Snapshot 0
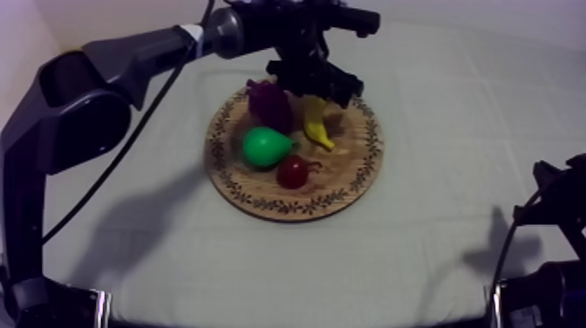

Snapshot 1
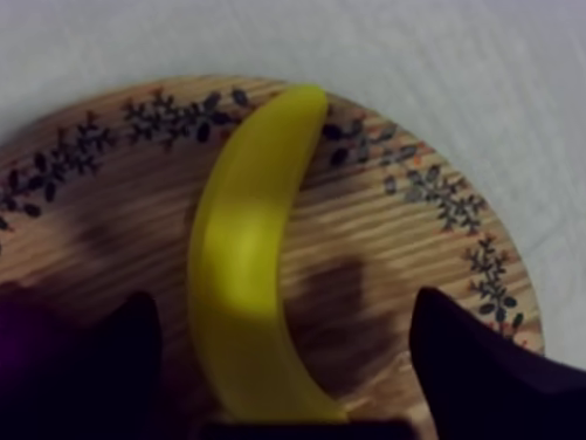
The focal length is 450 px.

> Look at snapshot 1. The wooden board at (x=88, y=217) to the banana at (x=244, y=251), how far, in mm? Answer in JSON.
{"answer_mm": 64}
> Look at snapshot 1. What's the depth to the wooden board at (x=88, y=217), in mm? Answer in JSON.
{"answer_mm": 163}
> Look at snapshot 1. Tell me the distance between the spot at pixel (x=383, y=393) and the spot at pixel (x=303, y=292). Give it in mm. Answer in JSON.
{"answer_mm": 61}
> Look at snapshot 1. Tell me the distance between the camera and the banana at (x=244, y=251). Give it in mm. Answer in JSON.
{"answer_mm": 155}
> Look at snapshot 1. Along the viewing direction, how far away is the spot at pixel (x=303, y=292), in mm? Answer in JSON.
{"answer_mm": 180}
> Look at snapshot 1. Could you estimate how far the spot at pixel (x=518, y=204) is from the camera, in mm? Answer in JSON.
{"answer_mm": 204}
